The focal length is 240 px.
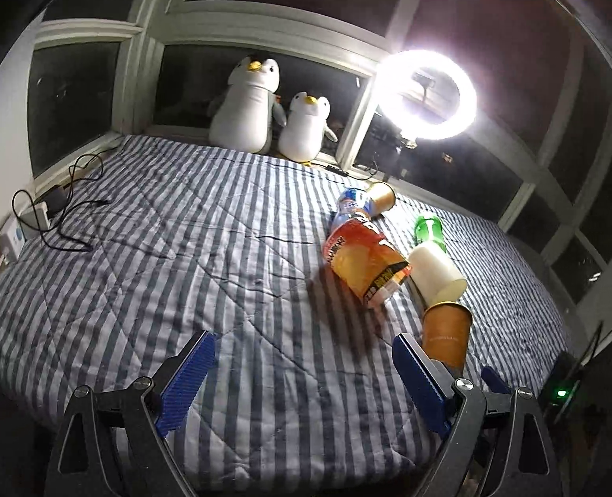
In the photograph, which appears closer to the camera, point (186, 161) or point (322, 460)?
point (322, 460)

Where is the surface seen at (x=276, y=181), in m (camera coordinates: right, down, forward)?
(-0.063, -0.142, 0.502)

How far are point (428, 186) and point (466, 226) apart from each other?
9.40 inches

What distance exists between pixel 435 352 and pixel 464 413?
0.693 feet

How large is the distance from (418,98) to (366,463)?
82.1cm

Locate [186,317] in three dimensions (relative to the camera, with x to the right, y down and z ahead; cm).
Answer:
(-12.1, 6.8, 21.7)

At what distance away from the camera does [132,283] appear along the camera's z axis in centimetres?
22.1

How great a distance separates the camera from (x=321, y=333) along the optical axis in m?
0.253

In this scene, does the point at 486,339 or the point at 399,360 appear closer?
the point at 399,360

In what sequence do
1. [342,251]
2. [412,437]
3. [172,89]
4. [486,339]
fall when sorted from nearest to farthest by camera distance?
1. [412,437]
2. [342,251]
3. [486,339]
4. [172,89]

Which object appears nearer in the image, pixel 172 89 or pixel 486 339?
pixel 486 339

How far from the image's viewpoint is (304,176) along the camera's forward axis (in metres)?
0.566

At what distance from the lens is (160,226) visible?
30.1 centimetres

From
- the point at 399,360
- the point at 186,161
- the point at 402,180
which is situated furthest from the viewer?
the point at 402,180

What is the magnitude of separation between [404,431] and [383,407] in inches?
1.53

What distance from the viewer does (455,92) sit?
51.5 centimetres

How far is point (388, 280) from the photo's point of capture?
25.7 cm

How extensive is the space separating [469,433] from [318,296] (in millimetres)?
254

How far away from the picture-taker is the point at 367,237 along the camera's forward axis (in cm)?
28.8

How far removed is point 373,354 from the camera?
9.79 inches

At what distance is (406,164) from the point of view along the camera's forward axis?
79.3 cm

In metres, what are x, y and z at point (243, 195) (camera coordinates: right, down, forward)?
(-0.113, -0.097, 0.426)

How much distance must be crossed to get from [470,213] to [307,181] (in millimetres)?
817
